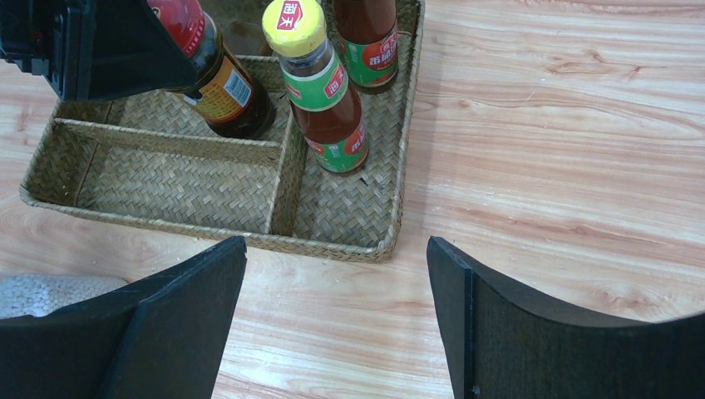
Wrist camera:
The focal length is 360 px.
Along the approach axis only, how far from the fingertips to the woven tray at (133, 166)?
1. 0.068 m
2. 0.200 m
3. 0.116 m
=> 2
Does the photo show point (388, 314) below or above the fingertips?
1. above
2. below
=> 2
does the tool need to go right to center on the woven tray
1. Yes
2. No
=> 2
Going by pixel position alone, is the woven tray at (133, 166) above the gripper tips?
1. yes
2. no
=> 1
